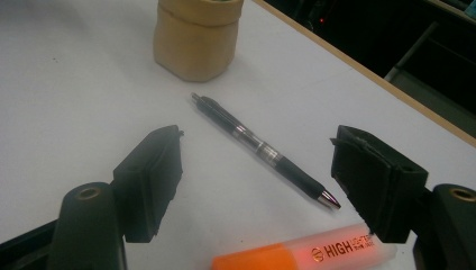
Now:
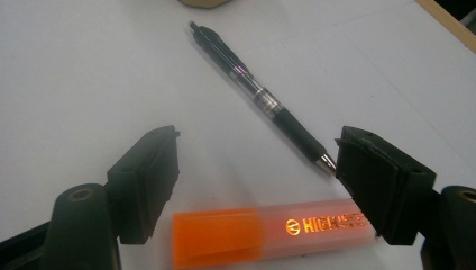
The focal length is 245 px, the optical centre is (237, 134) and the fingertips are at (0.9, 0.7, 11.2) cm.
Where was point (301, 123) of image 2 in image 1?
[297, 168]
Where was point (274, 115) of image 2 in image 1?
[276, 163]
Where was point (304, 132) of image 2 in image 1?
[303, 174]
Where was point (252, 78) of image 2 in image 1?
[252, 134]
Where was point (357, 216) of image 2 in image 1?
[365, 238]
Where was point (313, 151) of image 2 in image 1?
[314, 189]
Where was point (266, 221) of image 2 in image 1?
[295, 252]
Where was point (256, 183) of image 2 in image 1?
[274, 223]
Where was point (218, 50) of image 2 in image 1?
[220, 114]
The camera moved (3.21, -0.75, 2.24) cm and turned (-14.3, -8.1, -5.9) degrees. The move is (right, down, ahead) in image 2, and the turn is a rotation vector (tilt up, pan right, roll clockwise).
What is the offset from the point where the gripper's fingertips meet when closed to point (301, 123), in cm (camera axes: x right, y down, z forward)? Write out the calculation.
Match in image 1: (297, 168)
Lens distortion: small
Corrected for the turn = (297, 168) rotated by (14.3, 8.1, 5.9) degrees = (334, 115)
Shift in x = 334 - 301 = 33 px
Pixels from centre = 334 - 237 = 97 px
Depth = (focal length * move right - pixels from centre * move ahead) / shift = (245 * 3.21 - 97 * 2.24) / 33 = (786.45 - 217.28) / 33 = 569.17 / 33 = 17.2 cm
Right of the camera = (x - centre x) * depth / focal length = (301 - 237) * 17.2 / 245 = 4.5 cm
Down from the camera = (y - centre y) * depth / focal length = (123 - 134) * 17.2 / 245 = -0.8 cm
From the fingertips = (right, down, depth) - fingertips = (4.5, -0.8, 17.2) - (0.9, 0.7, 11.2) = (3.6, -1.5, 6.0) cm
Between the fingers? no
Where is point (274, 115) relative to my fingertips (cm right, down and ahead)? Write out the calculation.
Match in image 1: (276, 163)
Lens distortion: small
Corrected for the turn = (276, 163) rotated by (14.3, 8.1, 5.9) degrees = (313, 107)
Shift in x = 313 - 274 = 39 px
Pixels from centre = 313 - 237 = 76 px
Depth = (focal length * move right - pixels from centre * move ahead) / shift = (245 * 3.21 - 76 * 2.24) / 39 = (786.45 - 170.24) / 39 = 616.21 / 39 = 15.8 cm
Right of the camera = (x - centre x) * depth / focal length = (274 - 237) * 15.8 / 245 = 2.4 cm
Down from the camera = (y - centre y) * depth / focal length = (115 - 134) * 15.8 / 245 = -1.2 cm
From the fingertips = (right, down, depth) - fingertips = (2.4, -1.2, 15.8) - (0.9, 0.7, 11.2) = (1.5, -1.9, 4.6) cm
Between the fingers? no
